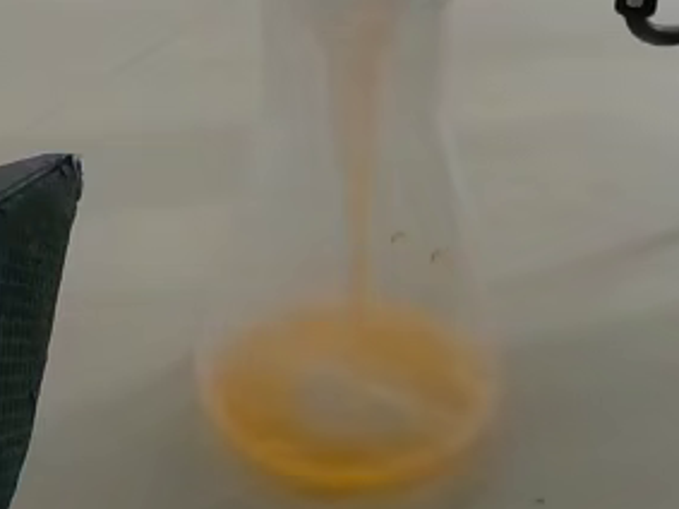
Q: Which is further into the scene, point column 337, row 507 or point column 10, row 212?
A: point column 337, row 507
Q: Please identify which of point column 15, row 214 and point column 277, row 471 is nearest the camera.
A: point column 15, row 214
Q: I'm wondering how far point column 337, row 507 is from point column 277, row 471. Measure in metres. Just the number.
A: 0.02
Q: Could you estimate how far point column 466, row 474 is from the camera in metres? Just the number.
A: 0.26
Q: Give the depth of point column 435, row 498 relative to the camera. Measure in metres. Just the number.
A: 0.25
